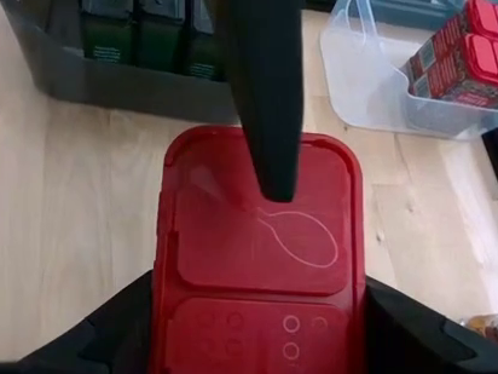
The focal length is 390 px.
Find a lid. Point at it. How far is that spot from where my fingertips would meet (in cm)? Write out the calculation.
Where the fingertips would meet: pixel (251, 285), depth ≈ 10.9 cm
Lid: pixel (258, 356), depth ≈ 8.1 cm
Ahead = object depth − fingertip depth = 8.1 − 10.9 = -2.8 cm
Right of the fingertips ≈ -0.1 cm
Down from the fingertips ≈ 1.0 cm
Distance = √(ahead² + right² + down²) = √((-2.8)² + (-0.1)² + 1.0²) = 3.0 cm
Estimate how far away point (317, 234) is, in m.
0.087
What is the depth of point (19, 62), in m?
0.306
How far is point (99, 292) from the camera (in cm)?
26.4
